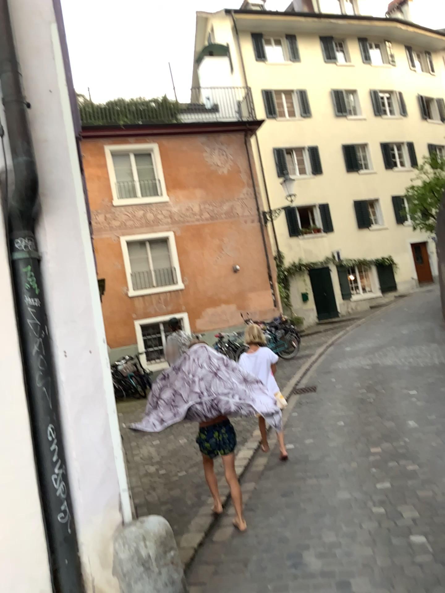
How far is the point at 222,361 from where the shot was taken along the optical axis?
3422 mm

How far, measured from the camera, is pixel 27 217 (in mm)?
2244

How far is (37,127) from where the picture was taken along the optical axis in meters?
2.35

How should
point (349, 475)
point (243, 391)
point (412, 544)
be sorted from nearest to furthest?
point (412, 544)
point (243, 391)
point (349, 475)

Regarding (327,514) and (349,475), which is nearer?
(327,514)

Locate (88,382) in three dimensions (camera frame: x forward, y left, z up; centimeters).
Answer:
(232, 64, -41)

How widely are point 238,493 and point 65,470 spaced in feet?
6.43

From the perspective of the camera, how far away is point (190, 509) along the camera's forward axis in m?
3.65

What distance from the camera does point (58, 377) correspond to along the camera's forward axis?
2260mm

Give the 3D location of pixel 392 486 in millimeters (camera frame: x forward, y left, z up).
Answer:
(3537, -1210, -1379)

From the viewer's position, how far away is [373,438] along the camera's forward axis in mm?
4633

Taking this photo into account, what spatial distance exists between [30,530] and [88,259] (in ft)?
4.01

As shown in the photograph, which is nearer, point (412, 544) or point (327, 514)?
point (412, 544)

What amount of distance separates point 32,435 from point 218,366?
1456 millimetres

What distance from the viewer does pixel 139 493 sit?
4172 mm

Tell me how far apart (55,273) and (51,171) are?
0.50 metres

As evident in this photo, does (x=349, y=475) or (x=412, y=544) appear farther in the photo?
(x=349, y=475)

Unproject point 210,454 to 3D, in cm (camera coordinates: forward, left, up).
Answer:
(330, 8, -107)

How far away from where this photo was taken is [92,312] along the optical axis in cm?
238

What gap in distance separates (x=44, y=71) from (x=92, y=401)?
162 cm

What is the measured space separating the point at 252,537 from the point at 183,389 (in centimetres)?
103

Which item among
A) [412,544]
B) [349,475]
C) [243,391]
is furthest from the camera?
[349,475]

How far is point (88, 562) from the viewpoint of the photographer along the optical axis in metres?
2.19
